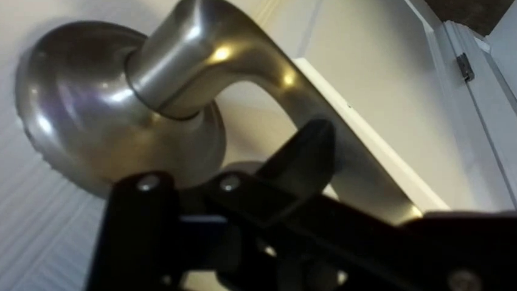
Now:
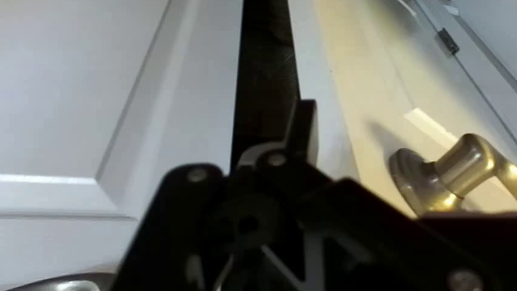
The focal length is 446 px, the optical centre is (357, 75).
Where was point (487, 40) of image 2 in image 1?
[513, 82]
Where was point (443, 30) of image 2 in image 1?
[463, 55]
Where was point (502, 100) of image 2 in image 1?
[508, 140]
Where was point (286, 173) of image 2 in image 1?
on the gripper
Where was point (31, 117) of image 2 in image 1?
out of view
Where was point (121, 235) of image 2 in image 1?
out of view
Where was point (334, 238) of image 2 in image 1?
on the gripper
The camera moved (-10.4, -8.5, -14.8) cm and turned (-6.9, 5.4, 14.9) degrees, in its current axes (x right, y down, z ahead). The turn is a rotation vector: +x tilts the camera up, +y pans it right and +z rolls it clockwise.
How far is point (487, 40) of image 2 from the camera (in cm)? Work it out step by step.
Match in image 1: (513, 82)
Lens distortion: small
With the camera's turn undone = (513, 82) rotated by (6.9, -5.4, -14.9) degrees = (459, -5)
Parallax in y = -5 - 40 = -45 px
Pixels from centre = -5 - 75 = -80 px
Depth = (focal length * move down - pixels from centre * move ahead) / parallax = (446 * (-8.5) - (-80) * (-14.8)) / (-45) = (-3791 - 1184) / (-45) = -4975 / (-45) = 110.6 cm
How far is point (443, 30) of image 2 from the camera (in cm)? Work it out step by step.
Match in image 1: (463, 55)
Lens distortion: small
With the camera's turn undone = (463, 55) rotated by (6.9, -5.4, -14.9) degrees = (406, -19)
Parallax in y = -19 - 30 = -49 px
Pixels from centre = -19 - 75 = -94 px
Depth = (focal length * move down - pixels from centre * move ahead) / parallax = (446 * (-8.5) - (-94) * (-14.8)) / (-49) = (-3791 - 1391.2) / (-49) = -5182.2 / (-49) = 105.8 cm
